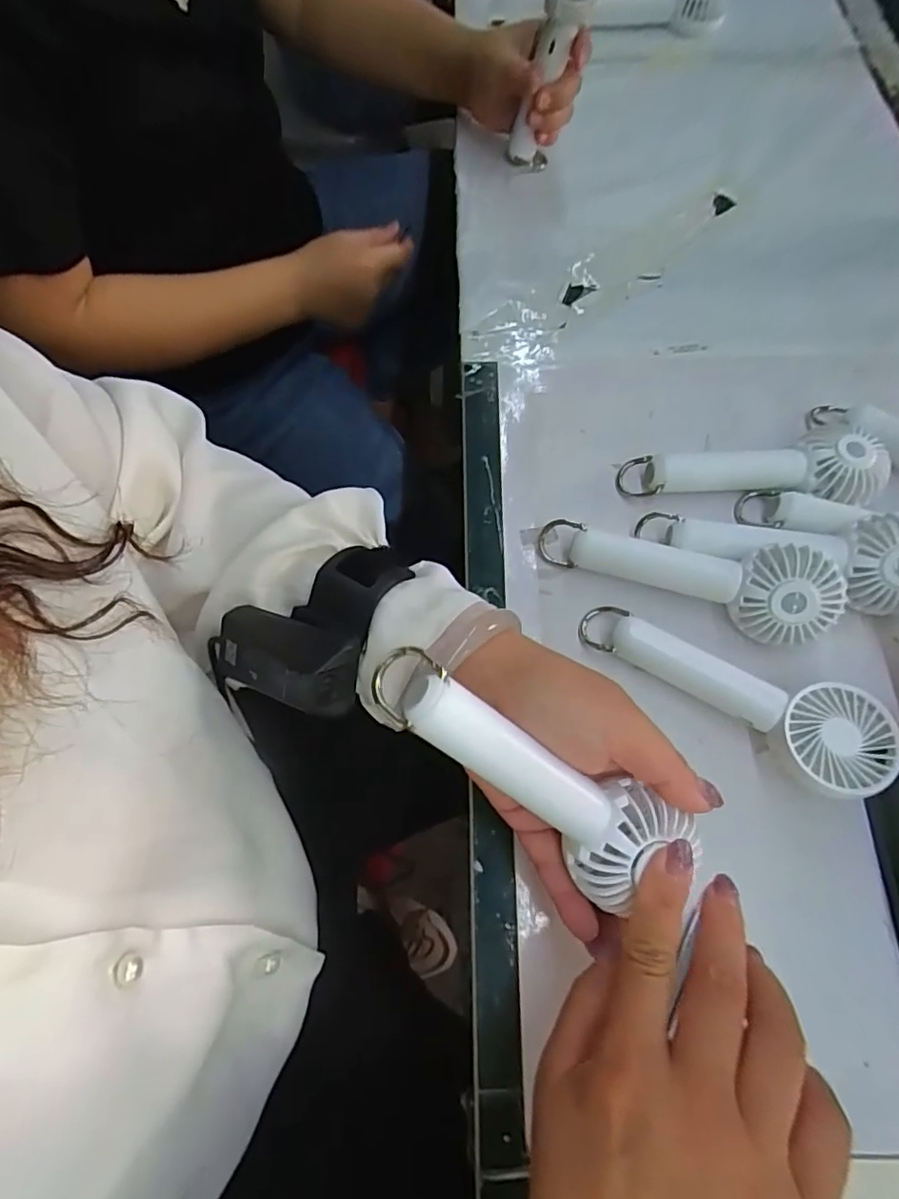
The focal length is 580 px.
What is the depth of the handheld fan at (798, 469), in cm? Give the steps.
Edge pixels: (626, 462), (891, 471)
Real size ≈ 17.0 cm
Size in pixels = sqrt((891 - 626)^2 + (471 - 462)^2) = 265 px
Depth = focal length * real size / size in pixels = 580 * 17.0 / 265 = 37.2 cm
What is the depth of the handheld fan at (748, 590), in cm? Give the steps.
Edge pixels: (538, 554), (847, 585)
Real size ≈ 18.0 cm
Size in pixels = sqrt((847 - 538)^2 + (585 - 554)^2) = 311 px
Depth = focal length * real size / size in pixels = 580 * 18.0 / 311 = 33.6 cm
